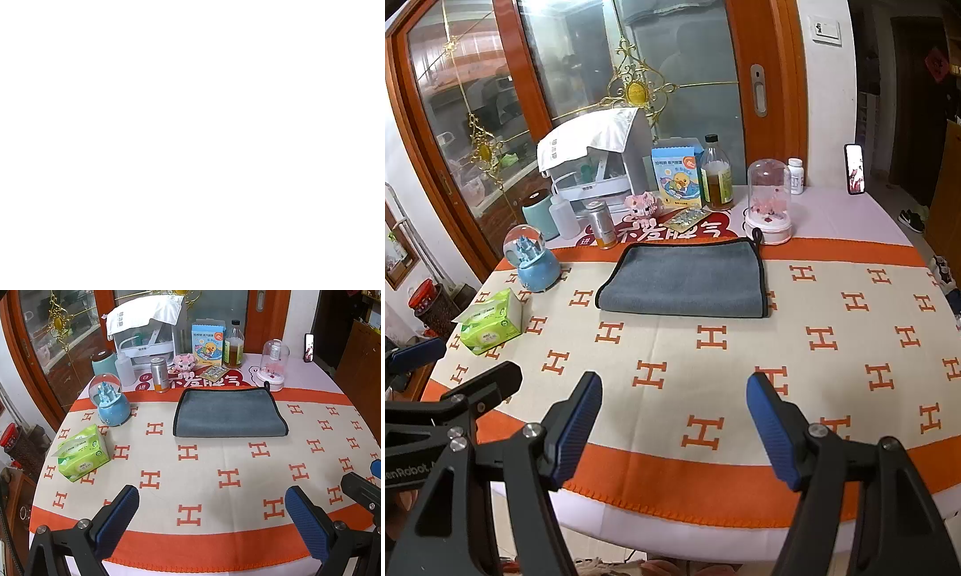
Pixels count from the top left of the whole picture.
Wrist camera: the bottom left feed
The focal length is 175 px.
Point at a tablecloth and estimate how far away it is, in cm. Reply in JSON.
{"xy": [211, 489], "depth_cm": 35.2}
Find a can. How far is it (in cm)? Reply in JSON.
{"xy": [159, 375], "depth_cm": 50.6}
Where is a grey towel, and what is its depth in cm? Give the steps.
Location: (229, 413)
Edges: (175, 410), (278, 409)
Size in pixels = sqrt((278 - 175)**2 + (410 - 409)**2) = 103 px
Real size ~ 29.8 cm
Distance from the camera = focal length * real size / size in pixels = 175 * 29.8 / 103 = 50.6 cm
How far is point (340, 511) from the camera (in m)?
0.30
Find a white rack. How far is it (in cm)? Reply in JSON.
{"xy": [146, 336], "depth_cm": 56.9}
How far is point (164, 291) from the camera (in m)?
0.53
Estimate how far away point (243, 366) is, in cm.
67.9
